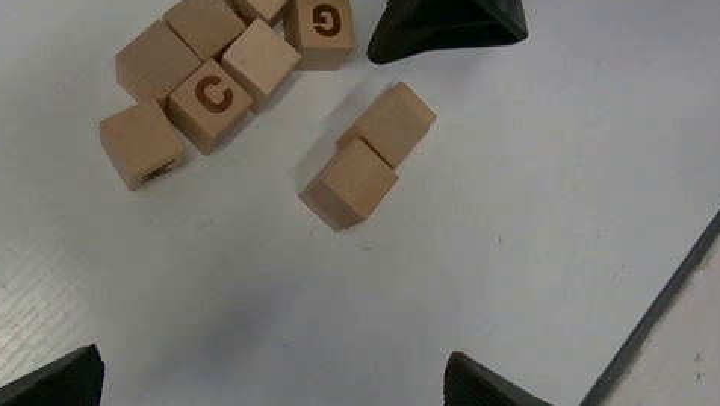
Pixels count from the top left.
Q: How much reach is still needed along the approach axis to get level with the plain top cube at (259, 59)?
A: around 19.7 cm
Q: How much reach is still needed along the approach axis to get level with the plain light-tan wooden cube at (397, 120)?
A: around 17.6 cm
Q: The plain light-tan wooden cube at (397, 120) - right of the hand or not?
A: yep
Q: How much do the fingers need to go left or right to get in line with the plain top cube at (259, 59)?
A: 1.4 cm left
